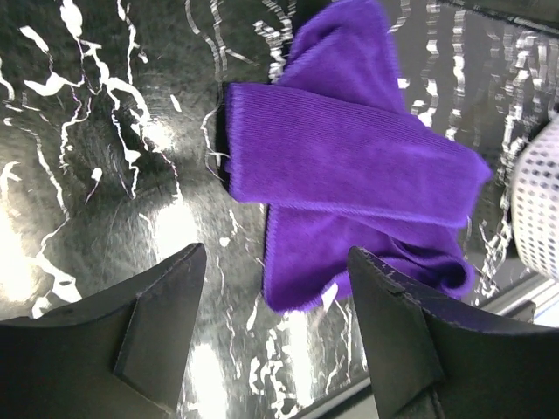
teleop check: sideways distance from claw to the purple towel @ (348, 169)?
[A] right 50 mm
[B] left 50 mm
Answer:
A
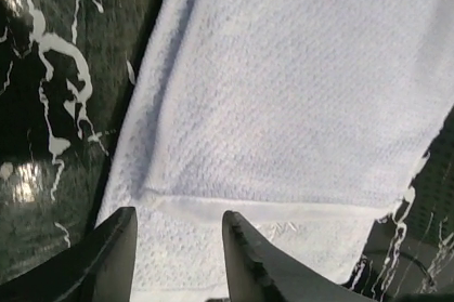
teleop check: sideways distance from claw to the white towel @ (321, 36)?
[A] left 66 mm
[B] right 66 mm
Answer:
B
